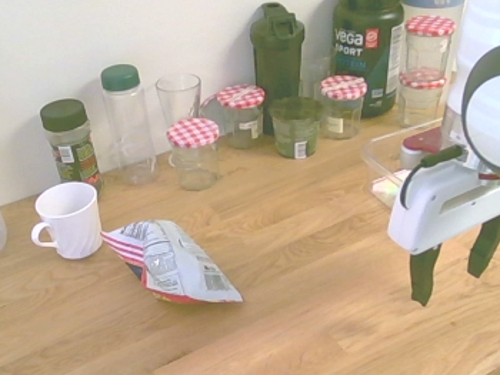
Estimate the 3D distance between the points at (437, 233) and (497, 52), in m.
0.20
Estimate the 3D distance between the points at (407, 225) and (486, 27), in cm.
17.8
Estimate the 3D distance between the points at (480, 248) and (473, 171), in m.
0.15
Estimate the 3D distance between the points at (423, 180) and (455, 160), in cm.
4.1
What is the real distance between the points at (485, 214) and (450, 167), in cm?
8.0
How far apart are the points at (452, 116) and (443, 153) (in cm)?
3.5
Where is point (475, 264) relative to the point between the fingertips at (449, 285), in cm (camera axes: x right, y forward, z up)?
3.4, 1.1, 2.3
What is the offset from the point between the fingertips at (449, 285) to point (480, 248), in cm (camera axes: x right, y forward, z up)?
3.4, -0.3, 4.2
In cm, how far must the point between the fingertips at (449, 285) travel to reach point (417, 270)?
7.1
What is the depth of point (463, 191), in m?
0.53
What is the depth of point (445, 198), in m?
0.52
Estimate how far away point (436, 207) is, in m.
0.51
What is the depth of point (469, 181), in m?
0.52
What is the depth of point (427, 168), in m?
0.50
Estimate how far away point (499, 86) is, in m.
0.37
